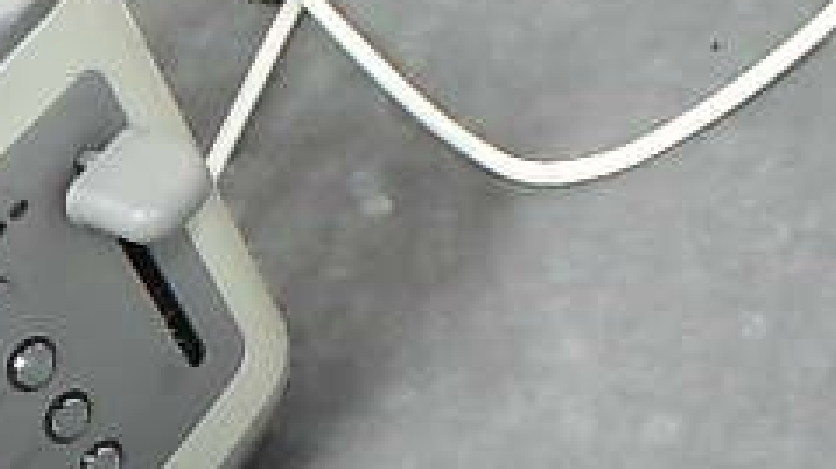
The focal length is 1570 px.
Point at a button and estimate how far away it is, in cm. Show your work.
Pixel: (134, 187)
Endpoints: (99, 229), (188, 140)
Size in the image = sqrt((188 - 99)**2 + (229 - 140)**2) = 126 px
Physical size ~ 3.1 cm
Distance from the camera = focal length * physical size / size in the image = 1570 * 3.1 / 126 = 38.6 cm
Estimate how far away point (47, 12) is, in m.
0.365
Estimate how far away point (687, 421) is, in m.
0.463
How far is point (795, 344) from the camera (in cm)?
47.3
